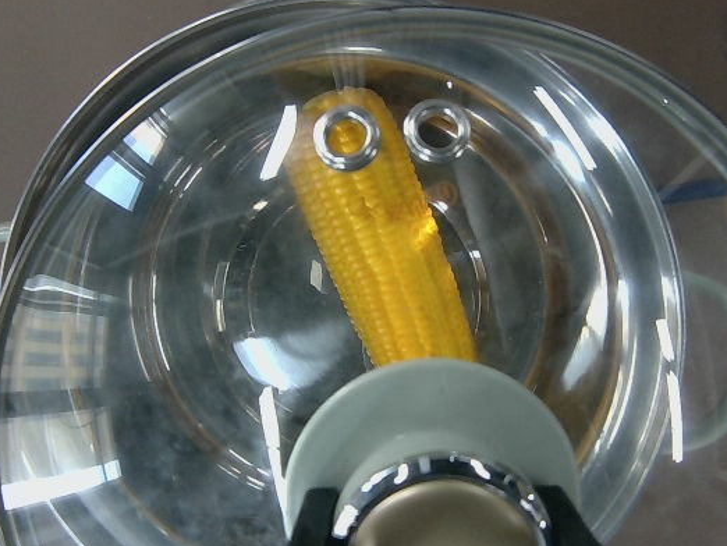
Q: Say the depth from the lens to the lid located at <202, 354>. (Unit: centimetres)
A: about 30.1 centimetres
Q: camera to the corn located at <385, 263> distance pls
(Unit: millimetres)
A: about 259 millimetres
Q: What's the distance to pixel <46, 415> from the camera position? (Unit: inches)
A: about 8.9 inches
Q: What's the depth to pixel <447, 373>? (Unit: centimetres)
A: about 15.2 centimetres
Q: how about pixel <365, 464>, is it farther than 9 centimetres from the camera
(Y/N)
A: Y
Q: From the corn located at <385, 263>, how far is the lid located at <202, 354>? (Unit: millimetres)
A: about 102 millimetres
